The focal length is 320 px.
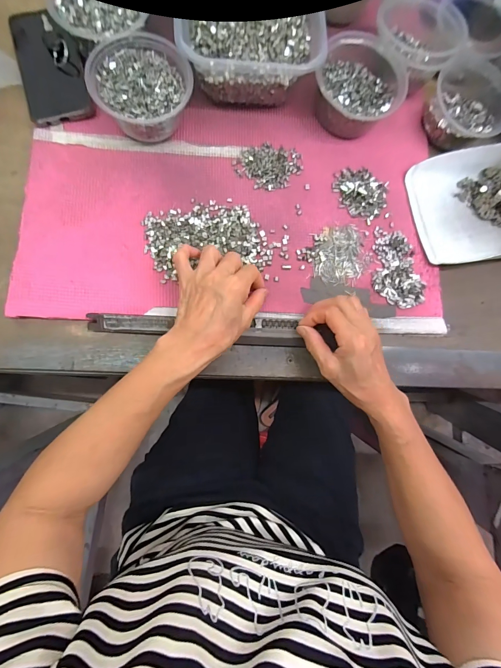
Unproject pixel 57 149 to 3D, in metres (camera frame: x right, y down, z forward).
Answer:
(-0.240, -0.229, 0.394)

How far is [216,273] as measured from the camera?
31.6 centimetres

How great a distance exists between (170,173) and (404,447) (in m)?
0.42

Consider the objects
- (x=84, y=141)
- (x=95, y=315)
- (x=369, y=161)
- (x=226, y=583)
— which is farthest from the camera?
(x=369, y=161)

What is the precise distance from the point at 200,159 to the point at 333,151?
180 millimetres

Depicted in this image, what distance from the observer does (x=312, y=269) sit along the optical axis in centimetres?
40.3

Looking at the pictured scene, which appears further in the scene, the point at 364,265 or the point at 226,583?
the point at 364,265

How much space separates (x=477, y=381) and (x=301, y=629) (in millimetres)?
348

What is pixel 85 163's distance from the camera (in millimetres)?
394

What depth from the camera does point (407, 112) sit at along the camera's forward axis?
459 mm

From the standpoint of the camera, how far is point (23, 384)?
964mm

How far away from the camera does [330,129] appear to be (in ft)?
1.41

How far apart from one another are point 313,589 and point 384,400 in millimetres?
178

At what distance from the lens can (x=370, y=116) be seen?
1.304 ft

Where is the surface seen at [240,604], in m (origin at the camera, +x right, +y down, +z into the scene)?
(-0.008, 0.205, 0.241)

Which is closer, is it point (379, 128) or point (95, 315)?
point (95, 315)

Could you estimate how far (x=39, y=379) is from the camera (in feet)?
3.22

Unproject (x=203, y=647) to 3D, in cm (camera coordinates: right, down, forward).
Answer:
(-3.0, 19.8, 20.1)

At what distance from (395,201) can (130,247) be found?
0.35m

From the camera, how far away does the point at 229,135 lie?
42.5cm

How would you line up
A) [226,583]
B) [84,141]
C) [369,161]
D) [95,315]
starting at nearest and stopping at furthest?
[226,583]
[95,315]
[84,141]
[369,161]

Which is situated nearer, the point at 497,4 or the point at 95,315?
the point at 95,315
